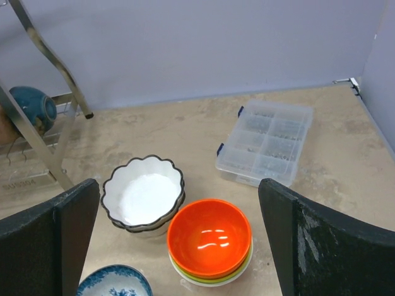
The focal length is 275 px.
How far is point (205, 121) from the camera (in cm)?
64.5
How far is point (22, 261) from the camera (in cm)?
7.8
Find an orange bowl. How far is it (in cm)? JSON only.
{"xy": [208, 238], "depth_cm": 39.4}
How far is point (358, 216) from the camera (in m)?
0.423
